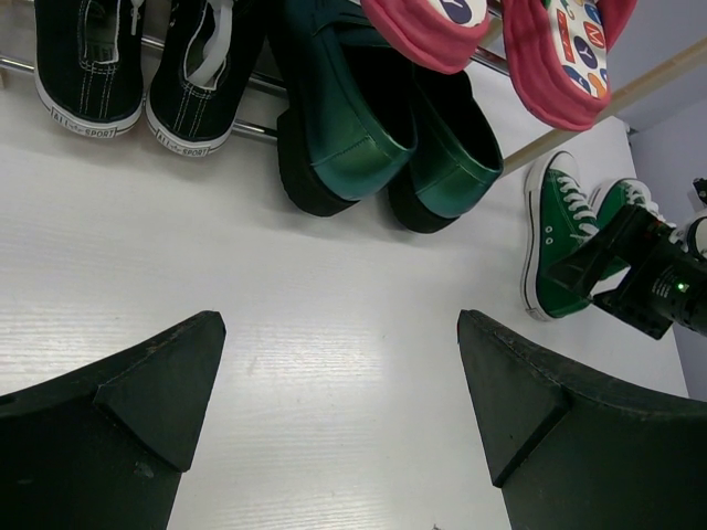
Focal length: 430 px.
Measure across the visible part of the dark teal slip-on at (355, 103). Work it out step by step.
Real size ≈ 10.4 cm
Endpoints: (289, 109), (409, 99)
Size in pixels = √((409 - 289)² + (109 - 99)²) = 120 px
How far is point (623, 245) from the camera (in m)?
0.416
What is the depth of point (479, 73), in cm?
63.4
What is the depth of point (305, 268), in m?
0.405
